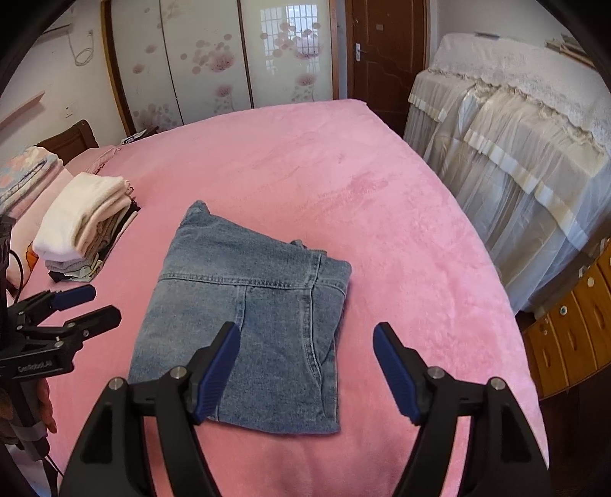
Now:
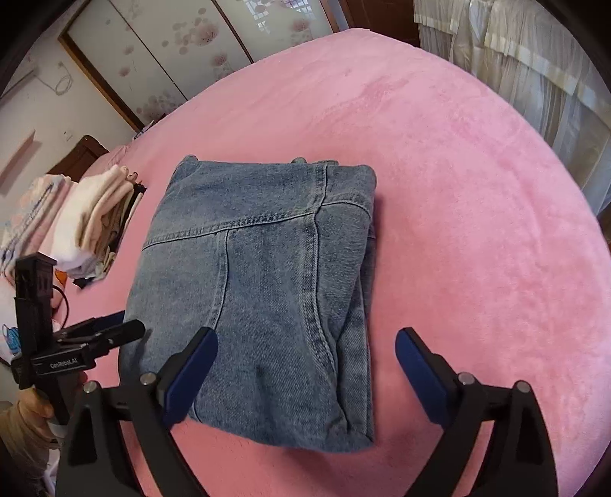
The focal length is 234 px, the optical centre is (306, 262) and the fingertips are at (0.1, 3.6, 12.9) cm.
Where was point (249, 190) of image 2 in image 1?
[261, 257]
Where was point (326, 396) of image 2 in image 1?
[318, 395]
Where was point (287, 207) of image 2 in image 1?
[290, 278]
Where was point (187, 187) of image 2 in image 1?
[205, 237]
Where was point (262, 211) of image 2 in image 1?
[272, 277]
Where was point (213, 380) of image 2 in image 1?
[233, 389]
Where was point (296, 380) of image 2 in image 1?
[297, 388]
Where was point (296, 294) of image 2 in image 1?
[299, 338]
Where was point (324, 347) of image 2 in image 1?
[316, 368]
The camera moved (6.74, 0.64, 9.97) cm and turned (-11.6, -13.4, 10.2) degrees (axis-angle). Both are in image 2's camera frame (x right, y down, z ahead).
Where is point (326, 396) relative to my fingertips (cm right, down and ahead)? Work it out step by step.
Same point in image 1: (318, 395)
Lens distortion: significant, but it mostly cancels in the depth
With the camera's turn undone = (318, 395) rotated by (11.6, 13.4, -10.2) degrees = (390, 334)
Shift in x = 390 - 326 = 64 px
Pixels from centre = 390 - 306 = 84 px
Depth = (focal length * move right - pixels from centre * move ahead) / shift = (234 * 6.74 - 84 * 9.97) / 64 = (1577.16 - 837.48) / 64 = 739.68 / 64 = 11.6 cm
Right of the camera ~ 1.2 cm
Down from the camera ~ 7.5 cm
From the fingertips = (right, down, depth) - fingertips = (1.2, 7.5, 11.6) - (0.1, 3.6, 12.9) = (1.1, 3.9, -1.3) cm
Would the fingertips close on that exact spot? no
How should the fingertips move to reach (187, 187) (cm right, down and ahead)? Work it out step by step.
Same point in image 1: (205, 237)
Lens distortion: too large to triangulate
Estimated depth ~ 26.6 cm
Right of the camera ~ -15.5 cm
Down from the camera ~ -9.8 cm
From the fingertips = (right, down, depth) - fingertips = (-15.5, -9.8, 26.6) - (0.1, 3.6, 12.9) = (-15.6, -13.4, 13.7) cm
Would the fingertips close on that exact spot? no
